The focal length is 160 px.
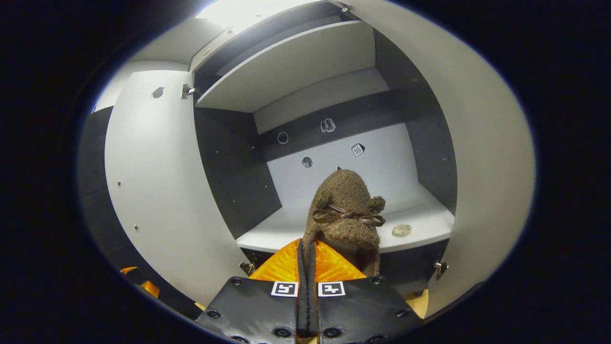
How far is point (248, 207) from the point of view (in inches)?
17.43

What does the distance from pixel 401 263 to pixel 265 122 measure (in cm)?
69.7

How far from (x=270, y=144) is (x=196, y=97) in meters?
0.337

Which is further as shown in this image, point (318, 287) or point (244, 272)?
point (244, 272)

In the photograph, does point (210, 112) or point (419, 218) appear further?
point (210, 112)

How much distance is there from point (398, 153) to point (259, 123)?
1.671 feet

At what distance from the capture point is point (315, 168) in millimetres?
511

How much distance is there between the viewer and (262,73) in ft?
0.986

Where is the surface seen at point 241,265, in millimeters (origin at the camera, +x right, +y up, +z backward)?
(-176, -277, -317)

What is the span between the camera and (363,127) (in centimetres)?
41.8

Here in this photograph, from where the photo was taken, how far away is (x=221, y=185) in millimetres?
368

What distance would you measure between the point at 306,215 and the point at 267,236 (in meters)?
0.141

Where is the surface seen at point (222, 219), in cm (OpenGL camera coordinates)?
(-21.3, -12.5, -33.2)

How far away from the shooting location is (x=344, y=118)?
431mm

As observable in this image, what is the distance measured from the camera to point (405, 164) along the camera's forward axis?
1.281ft

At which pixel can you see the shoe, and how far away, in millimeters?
(346, 210), 139 millimeters

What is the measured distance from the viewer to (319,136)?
0.476m

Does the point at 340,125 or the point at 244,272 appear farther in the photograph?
the point at 340,125
